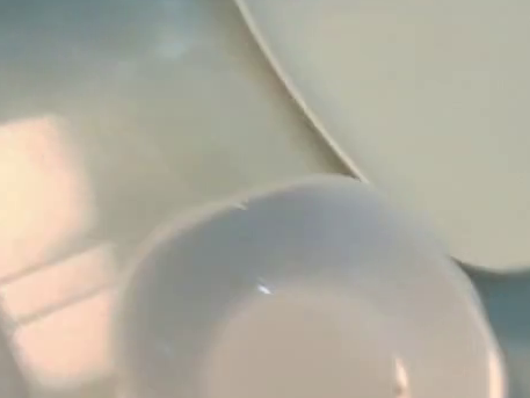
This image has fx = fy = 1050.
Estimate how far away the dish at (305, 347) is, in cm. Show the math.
Real size ≈ 12.9 cm
Edges: (114, 351), (498, 351)
Size in the image = 498 - 114 = 384 px
Distance = focal length × real size / size in the image = 1050 × 12.9 / 384 = 35.3 cm
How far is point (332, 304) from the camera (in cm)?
39.2
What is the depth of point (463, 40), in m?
0.487
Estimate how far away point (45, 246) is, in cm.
41.2
